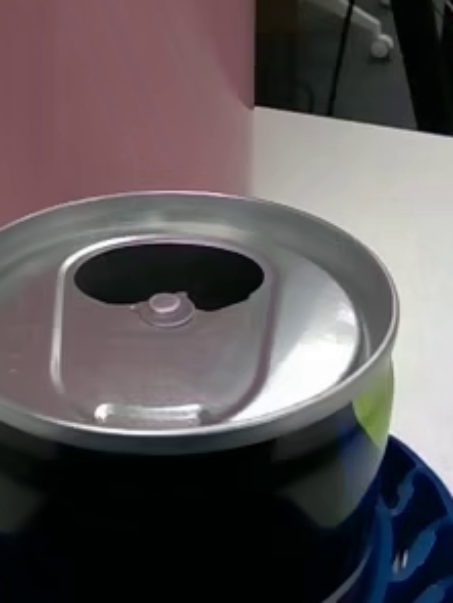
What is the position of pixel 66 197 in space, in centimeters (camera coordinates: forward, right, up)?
(19.8, -4.0, 2.6)

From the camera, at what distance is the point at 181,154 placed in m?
0.21

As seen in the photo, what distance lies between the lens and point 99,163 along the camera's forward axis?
19.6 cm

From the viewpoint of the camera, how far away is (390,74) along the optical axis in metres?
2.11

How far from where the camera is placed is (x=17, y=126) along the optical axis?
0.18 meters

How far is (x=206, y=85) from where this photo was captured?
208 mm

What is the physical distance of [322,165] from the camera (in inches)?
11.93

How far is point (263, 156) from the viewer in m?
0.31

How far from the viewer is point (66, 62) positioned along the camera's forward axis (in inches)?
6.89

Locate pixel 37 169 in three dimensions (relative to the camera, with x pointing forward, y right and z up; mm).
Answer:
(191, -46, 32)

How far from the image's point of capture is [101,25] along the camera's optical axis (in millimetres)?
173

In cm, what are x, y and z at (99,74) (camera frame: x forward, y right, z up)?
(18.1, -2.9, 5.2)
